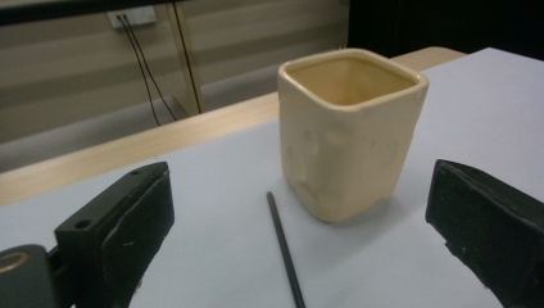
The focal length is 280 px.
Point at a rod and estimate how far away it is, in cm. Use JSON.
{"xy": [288, 261], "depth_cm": 20.0}
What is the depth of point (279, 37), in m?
1.505
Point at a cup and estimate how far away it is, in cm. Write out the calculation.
Pixel: (352, 95)
Edges: (353, 49), (353, 214)
Span in pixels = 214 - 49 = 165 px
Real span ≈ 13.2 cm
Distance = focal length · real span / span in pixels = 280 · 13.2 / 165 = 22.4 cm
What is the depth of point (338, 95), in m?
0.244
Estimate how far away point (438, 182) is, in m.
0.085
